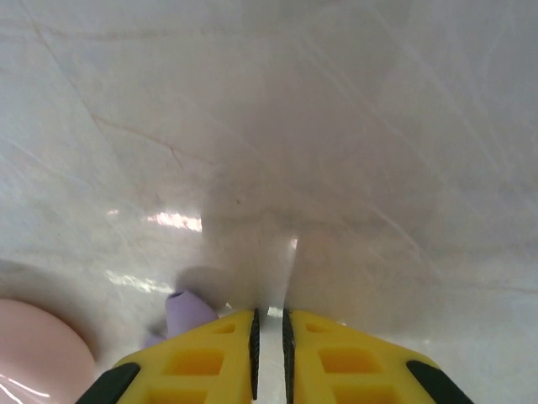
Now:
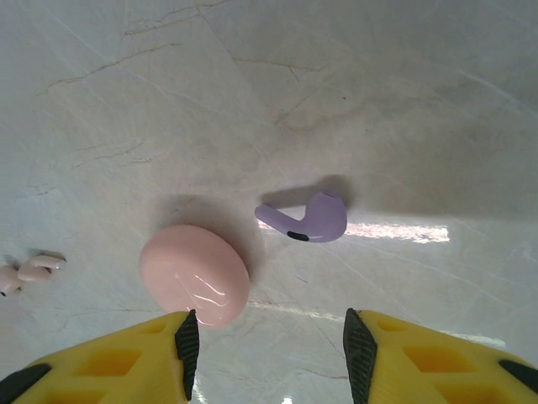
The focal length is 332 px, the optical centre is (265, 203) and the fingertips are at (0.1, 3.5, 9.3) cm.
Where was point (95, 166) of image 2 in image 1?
out of view
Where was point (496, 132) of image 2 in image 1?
[394, 272]
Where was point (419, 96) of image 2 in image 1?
[325, 221]
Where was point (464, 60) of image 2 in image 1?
[378, 197]
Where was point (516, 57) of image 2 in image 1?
[428, 209]
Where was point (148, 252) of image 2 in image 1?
out of view
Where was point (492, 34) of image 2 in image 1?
[410, 180]
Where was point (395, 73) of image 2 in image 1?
[303, 191]
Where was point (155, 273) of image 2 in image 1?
out of view
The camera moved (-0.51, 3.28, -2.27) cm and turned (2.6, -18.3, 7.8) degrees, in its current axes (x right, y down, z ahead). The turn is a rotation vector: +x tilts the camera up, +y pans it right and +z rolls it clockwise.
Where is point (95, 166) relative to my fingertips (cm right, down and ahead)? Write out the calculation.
In image 1: out of view, so can't triangulate
Depth ≈ 14.4 cm
Right of the camera = (x − centre x) × depth / focal length = (95 − 265) × 14.4 / 332 = -7.4 cm
Down from the camera = (y − centre y) × depth / focal length = (166 − 203) × 14.4 / 332 = -1.6 cm
From the fingertips = (right, down, depth) − fingertips = (-7.4, -1.6, 14.4) − (0.1, 3.5, 9.3) = (-7.5, -5.1, 5.1) cm
Is that point where the fingertips would close? no
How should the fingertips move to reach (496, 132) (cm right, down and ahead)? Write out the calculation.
In image 1: (394, 272)
Lens distortion: small
Without the rotation = (394, 272) rotated by (-2.6, 18.3, -7.8) degrees = (553, 274)
Parallax in y = 274 − 132 = 142 px
Pixels from centre = 274 − 203 = 71 px
Depth = (focal length × move down − pixels from centre × move ahead) / parallax = (332 × 3.28 − 71 × (-2.27)) / 142 = (1088.96 − (-161.17)) / 142 = 1250.13 / 142 = 8.8 cm
Right of the camera = (x − centre x) × depth / focal length = (496 − 265) × 8.8 / 332 = 6.1 cm
Down from the camera = (y − centre y) × depth / focal length = (132 − 203) × 8.8 / 332 = -1.9 cm
From the fingertips = (right, down, depth) − fingertips = (6.1, -1.9, 8.8) − (0.1, 3.5, 9.3) = (6.0, -5.4, -0.5) cm
Is that point where the fingertips would close? no
